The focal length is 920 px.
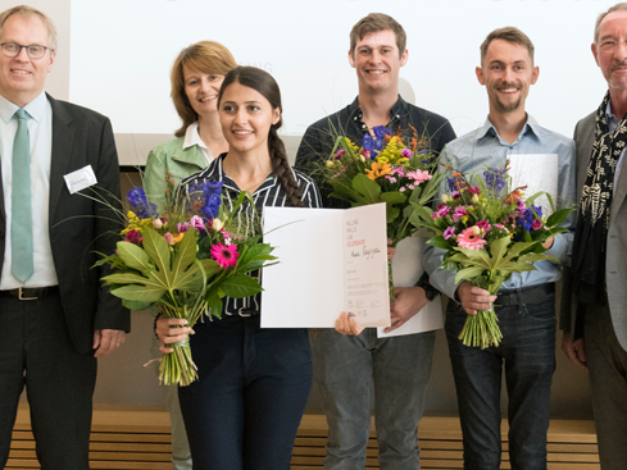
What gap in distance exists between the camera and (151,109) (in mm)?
4055

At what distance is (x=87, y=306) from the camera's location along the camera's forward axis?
9.97 ft

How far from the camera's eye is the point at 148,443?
392 centimetres

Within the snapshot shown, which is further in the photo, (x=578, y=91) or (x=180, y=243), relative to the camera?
(x=578, y=91)

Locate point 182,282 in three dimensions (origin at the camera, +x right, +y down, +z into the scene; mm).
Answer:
(-340, 126, 2452)

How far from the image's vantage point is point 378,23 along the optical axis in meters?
3.13

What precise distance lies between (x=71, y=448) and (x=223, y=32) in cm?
186

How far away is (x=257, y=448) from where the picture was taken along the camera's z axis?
258cm

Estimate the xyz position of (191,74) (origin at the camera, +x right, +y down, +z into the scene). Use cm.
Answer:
(-42, -55, 327)

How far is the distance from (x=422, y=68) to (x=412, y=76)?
0.17ft

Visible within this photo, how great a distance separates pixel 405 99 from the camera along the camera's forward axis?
3.84 meters

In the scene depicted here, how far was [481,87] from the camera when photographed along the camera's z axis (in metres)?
3.83

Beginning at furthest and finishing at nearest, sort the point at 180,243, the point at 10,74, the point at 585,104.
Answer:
the point at 585,104, the point at 10,74, the point at 180,243

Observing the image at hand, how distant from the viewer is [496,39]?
2908mm

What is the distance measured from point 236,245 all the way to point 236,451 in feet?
1.95

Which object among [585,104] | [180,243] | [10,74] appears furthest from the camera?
[585,104]

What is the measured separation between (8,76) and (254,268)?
1125 millimetres

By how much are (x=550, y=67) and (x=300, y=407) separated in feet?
6.41

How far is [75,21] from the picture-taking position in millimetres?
4098

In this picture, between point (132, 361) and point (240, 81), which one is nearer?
point (240, 81)

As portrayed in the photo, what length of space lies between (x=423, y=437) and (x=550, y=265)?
1131 millimetres

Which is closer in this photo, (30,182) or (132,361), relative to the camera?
(30,182)

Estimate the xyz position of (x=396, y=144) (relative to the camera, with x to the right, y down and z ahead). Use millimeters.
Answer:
(250, -269, 2744)
